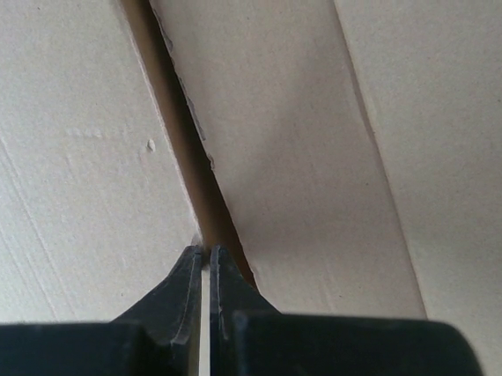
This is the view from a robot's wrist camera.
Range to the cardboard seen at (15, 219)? That's 0.191 meters.
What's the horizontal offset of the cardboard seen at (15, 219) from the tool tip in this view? About 0.090 meters left, I think.
